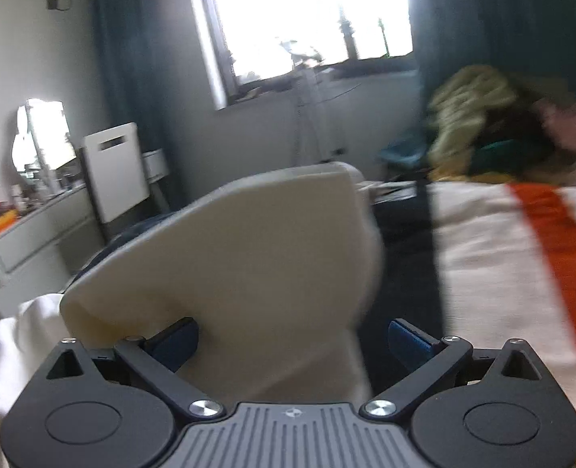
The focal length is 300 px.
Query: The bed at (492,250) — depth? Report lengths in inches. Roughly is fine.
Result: The bed at (492,250) sits about 10 inches away.
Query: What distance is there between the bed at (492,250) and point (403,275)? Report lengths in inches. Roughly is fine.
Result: It's about 4 inches.
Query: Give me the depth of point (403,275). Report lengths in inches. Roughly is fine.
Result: I'd estimate 10 inches.
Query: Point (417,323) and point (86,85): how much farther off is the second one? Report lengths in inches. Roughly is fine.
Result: 50 inches more distance.
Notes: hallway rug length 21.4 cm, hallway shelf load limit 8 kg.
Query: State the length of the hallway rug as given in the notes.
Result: 21.4 cm
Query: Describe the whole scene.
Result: A black two-fingered gripper is in the foreground, with a piece of pale cloth raised between and behind its fingers. Beyond it is a surface covered in fabric with dark, white and orange-red stripes, with blurry piles of items towards the back. Bright windows and dark teal curtains are in the background.
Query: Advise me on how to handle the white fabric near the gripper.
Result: Pinch a loose edge or fold of the cloth gently between the fingers and lift it slowly so it doesn't snag.
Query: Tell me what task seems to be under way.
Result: The gripper seems to be handling a piece of pale cloth, perhaps to fold or move it.
